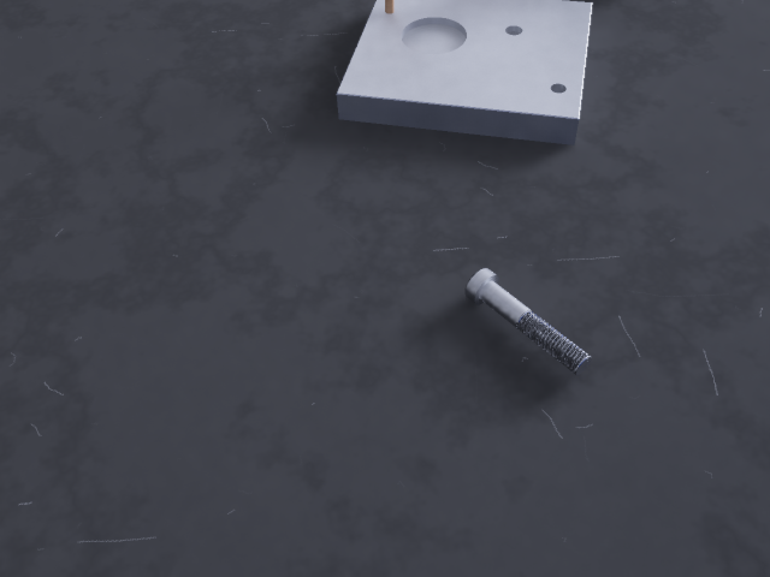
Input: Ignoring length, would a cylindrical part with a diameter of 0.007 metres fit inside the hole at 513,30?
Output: yep
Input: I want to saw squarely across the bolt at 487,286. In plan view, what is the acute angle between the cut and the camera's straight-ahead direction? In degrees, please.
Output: 49
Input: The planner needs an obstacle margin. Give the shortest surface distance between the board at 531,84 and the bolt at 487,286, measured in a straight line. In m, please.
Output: 0.103
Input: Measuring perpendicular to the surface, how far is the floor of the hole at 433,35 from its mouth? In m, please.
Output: 0.004
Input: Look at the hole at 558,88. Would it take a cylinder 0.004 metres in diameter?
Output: yep
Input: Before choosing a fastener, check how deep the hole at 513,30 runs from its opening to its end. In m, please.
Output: 0.004
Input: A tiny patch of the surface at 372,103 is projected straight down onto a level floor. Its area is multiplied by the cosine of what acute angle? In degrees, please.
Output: 89
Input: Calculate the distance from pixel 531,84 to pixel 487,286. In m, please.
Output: 0.139
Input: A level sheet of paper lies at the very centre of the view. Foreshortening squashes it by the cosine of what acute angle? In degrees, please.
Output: 40
